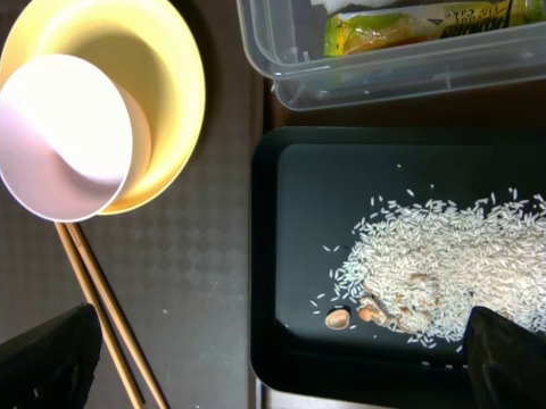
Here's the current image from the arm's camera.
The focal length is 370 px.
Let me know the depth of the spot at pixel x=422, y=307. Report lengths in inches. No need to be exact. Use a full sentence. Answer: The estimated depth of the spot at pixel x=422, y=307 from the camera is 10 inches.
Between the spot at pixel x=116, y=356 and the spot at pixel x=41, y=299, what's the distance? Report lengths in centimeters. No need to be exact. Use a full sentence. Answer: The 3D distance between the spot at pixel x=116, y=356 and the spot at pixel x=41, y=299 comes to 9 centimeters.
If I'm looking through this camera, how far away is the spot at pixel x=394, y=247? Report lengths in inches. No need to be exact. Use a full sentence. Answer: From the lens, the spot at pixel x=394, y=247 is about 10 inches away.
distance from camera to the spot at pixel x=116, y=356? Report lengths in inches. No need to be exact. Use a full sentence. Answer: The estimated depth of the spot at pixel x=116, y=356 from the camera is 13 inches.
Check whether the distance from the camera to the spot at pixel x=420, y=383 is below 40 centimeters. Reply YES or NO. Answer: YES.
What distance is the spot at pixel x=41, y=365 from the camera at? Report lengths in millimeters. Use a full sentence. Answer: The distance from the camera to the spot at pixel x=41, y=365 is 76 millimeters.
